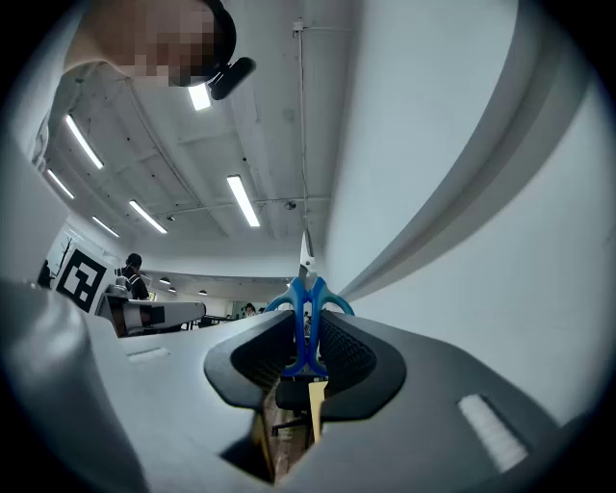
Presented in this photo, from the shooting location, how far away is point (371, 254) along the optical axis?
94.3 cm

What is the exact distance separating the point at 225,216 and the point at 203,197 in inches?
26.78

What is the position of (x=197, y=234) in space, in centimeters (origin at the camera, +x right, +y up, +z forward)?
(-346.9, 24.4, 388.0)

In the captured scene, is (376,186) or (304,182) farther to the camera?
(304,182)

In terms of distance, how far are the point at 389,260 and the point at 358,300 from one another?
88.0 centimetres

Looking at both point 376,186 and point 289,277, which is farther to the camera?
point 289,277

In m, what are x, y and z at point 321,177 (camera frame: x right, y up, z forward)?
(0.197, 0.992, 2.114)

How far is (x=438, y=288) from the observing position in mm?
520

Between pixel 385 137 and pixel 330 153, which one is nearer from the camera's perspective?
pixel 385 137

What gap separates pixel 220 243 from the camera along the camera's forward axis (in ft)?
12.420

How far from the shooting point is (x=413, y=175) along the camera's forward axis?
48.3 cm

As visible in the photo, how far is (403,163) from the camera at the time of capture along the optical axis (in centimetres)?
53.2

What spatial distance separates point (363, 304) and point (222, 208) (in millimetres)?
3332

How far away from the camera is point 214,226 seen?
363.9cm

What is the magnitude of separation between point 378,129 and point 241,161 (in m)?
2.208

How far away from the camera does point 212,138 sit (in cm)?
168.7

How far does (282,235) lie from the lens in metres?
3.791
